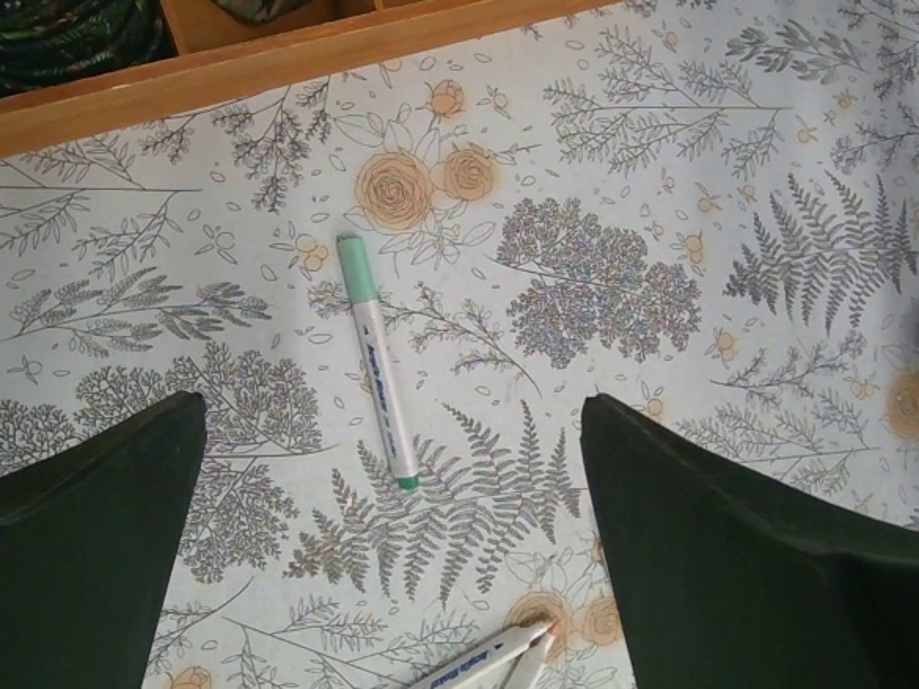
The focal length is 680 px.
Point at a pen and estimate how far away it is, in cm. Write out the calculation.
Position in the image: (360, 289)
Edge pixels: (348, 236), (409, 489)
Size in pixels = √((409 − 348)² + (489 − 236)²) = 260 px
Actual size ≈ 12.4 cm
Depth = focal length × actual size ÷ size in pixels = 680 × 12.4 ÷ 260 = 32.4 cm
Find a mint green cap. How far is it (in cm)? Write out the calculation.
Position in the image: (352, 250)
Edge pixels: (349, 236), (364, 301)
Size in pixels = √((364 − 349)² + (301 − 236)²) = 67 px
Actual size ≈ 3.2 cm
Depth = focal length × actual size ÷ size in pixels = 680 × 3.2 ÷ 67 = 32.5 cm
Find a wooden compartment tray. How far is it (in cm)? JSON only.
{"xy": [384, 13], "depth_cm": 28.2}
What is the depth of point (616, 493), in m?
0.125
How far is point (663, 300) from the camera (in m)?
0.378
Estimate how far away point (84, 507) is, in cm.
9.2
